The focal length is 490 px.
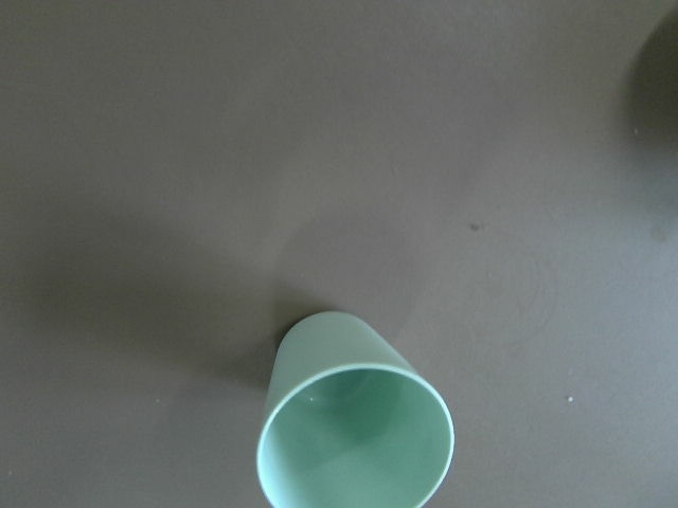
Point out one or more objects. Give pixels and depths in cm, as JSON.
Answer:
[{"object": "green cup", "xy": [355, 435], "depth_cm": 24.9}]

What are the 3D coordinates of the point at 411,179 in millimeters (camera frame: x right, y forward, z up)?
(36, 250, 37)

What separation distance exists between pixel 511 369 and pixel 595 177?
4.67 inches

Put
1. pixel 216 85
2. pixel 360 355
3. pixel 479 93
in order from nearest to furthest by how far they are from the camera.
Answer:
pixel 360 355
pixel 216 85
pixel 479 93

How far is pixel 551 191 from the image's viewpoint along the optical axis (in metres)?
0.264

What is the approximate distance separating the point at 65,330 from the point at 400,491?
0.177 m

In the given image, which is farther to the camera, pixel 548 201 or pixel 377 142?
pixel 548 201

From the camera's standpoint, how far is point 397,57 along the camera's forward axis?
235mm

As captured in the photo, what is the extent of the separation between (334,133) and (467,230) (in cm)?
8.8

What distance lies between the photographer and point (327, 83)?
0.764 feet

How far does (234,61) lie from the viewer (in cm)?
22.4

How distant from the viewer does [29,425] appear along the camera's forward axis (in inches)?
9.84

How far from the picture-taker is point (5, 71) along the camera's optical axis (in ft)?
0.692

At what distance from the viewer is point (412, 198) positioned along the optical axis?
0.253 metres

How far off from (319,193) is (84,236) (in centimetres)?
11.4

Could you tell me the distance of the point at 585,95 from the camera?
0.834 feet

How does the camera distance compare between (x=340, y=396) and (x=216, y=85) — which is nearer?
(x=216, y=85)

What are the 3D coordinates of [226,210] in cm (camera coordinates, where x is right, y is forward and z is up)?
(-5.6, 24.0, 2.1)
